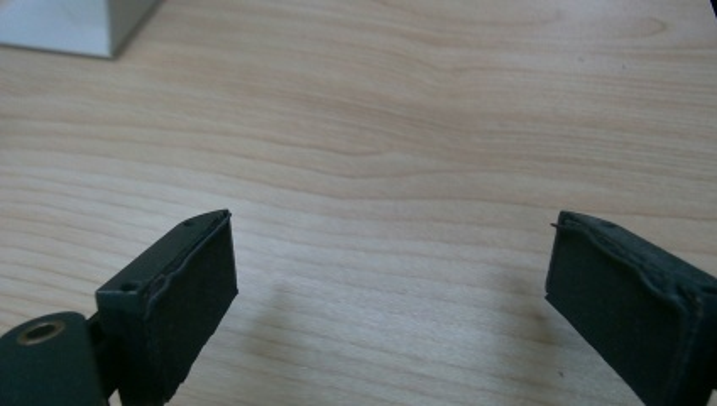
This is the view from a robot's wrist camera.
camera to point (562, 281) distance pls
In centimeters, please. 8.4
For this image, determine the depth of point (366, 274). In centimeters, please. 11.7
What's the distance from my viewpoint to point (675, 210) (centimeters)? 11.9
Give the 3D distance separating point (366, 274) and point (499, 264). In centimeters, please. 4.2
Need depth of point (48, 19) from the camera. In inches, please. 7.6
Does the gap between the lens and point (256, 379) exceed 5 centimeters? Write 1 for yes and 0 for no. 1
